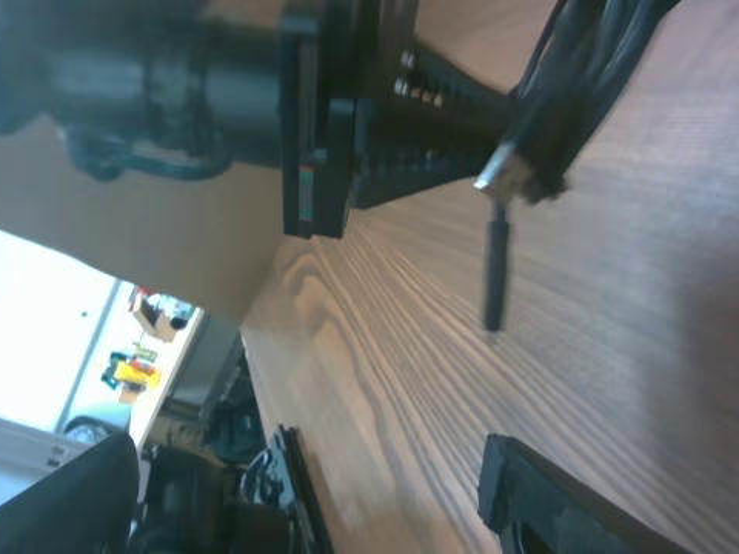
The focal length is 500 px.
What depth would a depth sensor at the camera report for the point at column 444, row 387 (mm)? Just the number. 372
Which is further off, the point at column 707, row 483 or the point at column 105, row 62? point at column 707, row 483
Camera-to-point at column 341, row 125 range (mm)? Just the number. 172
